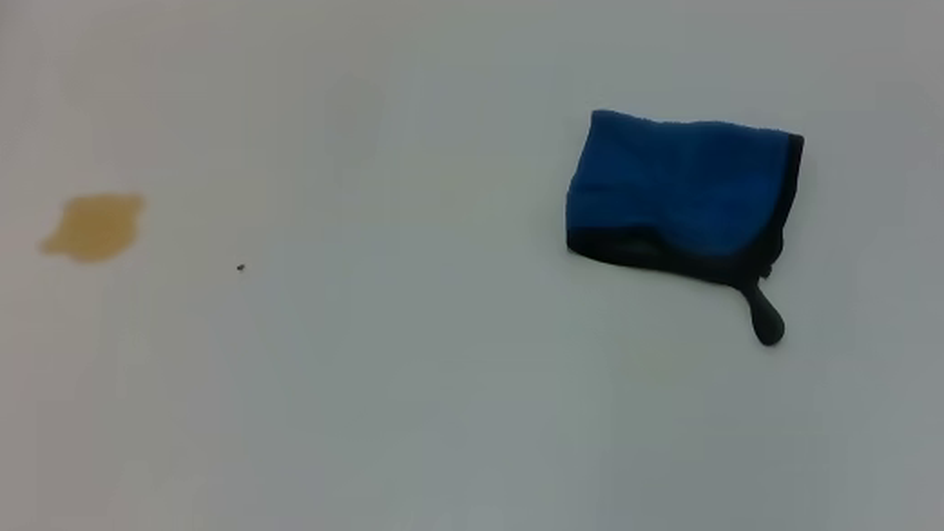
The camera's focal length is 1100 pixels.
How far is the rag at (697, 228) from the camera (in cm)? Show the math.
Physical size ≈ 11.5 cm
Edge pixels: (566, 215), (782, 237)
Apparent size = √((782 − 566)² + (237 − 215)²) = 217 px
Depth = focal length × physical size ÷ apparent size = 1100 × 11.5 ÷ 217 = 58.3 cm
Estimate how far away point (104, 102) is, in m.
0.652
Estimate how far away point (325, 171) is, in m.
0.625
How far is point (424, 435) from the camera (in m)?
0.537
